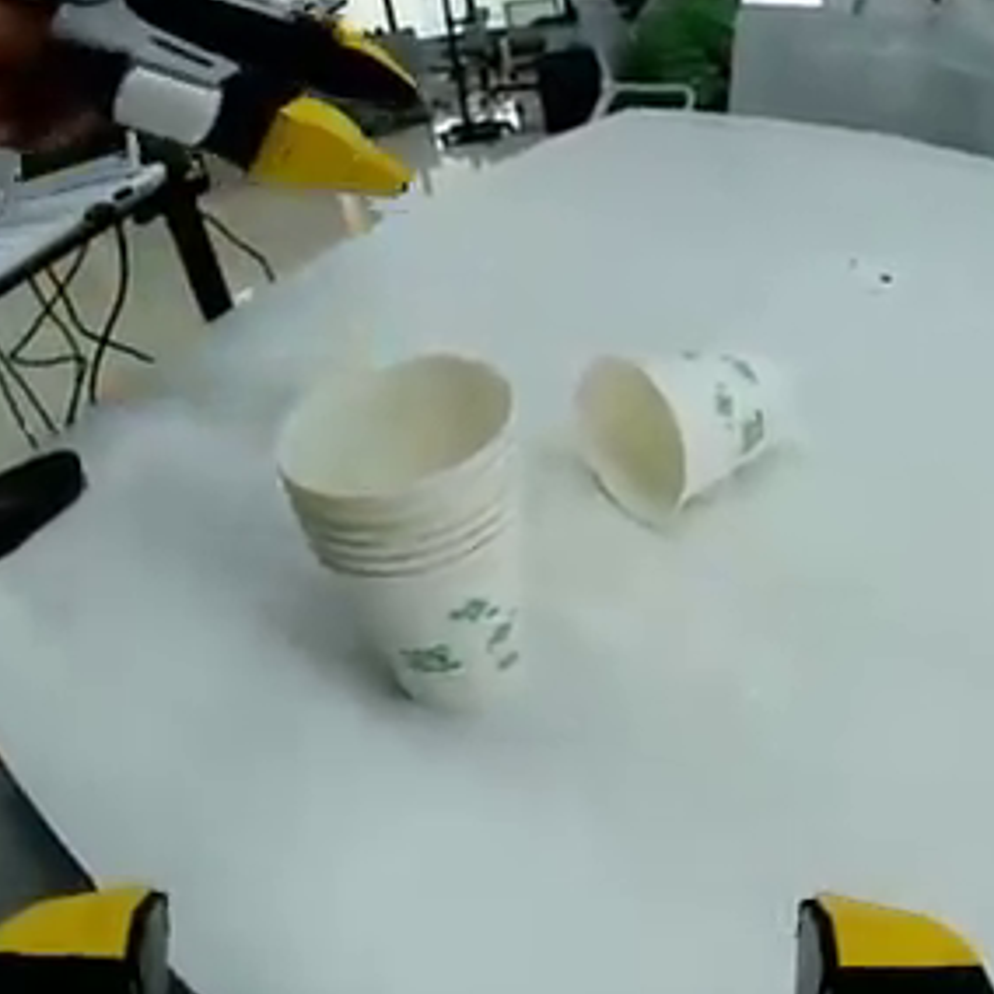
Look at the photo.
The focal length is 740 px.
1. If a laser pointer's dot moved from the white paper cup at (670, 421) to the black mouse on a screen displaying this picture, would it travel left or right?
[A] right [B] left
[B] left
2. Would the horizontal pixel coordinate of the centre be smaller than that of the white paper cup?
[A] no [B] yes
[B] yes
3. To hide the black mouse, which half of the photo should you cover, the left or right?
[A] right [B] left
[B] left
